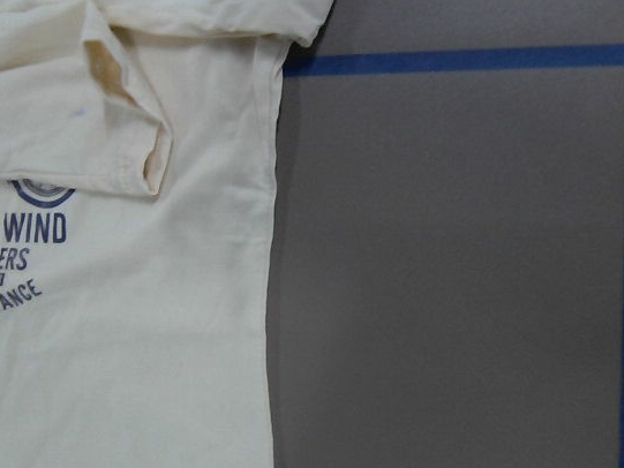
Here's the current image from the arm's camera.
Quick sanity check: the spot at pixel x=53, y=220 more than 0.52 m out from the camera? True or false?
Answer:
false
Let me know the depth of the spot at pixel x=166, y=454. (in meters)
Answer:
0.282 m
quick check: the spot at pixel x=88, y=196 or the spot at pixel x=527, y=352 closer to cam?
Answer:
the spot at pixel x=527, y=352
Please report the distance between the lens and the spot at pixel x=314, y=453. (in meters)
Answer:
0.267 m
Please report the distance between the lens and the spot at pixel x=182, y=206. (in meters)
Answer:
0.284 m
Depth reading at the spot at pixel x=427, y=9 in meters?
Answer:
0.261 m
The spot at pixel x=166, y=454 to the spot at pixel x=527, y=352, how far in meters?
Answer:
0.192 m
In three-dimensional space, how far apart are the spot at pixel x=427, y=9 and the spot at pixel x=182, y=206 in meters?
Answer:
0.158 m
